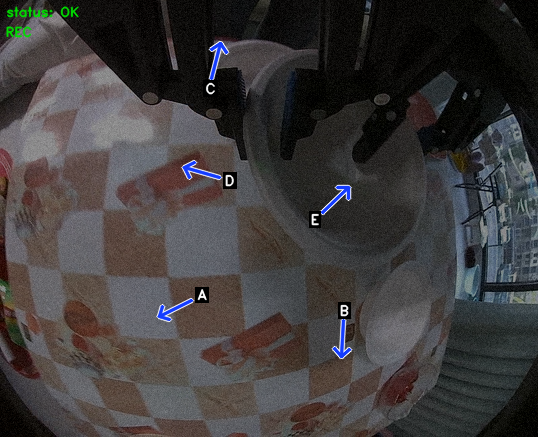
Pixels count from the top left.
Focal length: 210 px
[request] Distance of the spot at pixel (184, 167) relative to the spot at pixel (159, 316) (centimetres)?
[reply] 13.9 centimeters
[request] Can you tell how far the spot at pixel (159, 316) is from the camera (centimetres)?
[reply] 14.9 centimeters
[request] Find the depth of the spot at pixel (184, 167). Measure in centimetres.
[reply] 17.9 centimeters
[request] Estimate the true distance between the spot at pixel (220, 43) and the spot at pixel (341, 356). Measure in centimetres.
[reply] 43.3 centimeters
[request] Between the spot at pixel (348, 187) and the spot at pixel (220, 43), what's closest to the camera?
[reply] the spot at pixel (348, 187)
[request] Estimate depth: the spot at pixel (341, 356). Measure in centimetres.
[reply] 19.2 centimeters
